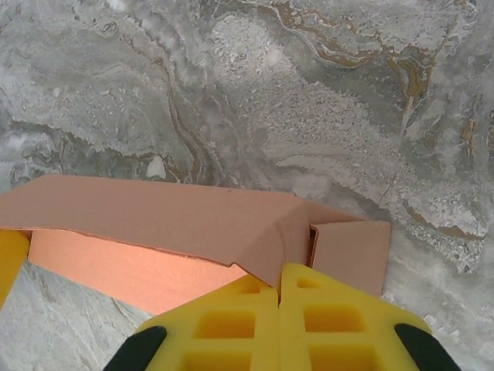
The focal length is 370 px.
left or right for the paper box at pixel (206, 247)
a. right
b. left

b

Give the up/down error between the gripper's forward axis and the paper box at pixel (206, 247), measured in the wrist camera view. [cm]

1.0 centimetres up

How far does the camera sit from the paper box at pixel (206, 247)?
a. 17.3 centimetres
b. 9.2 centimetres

b

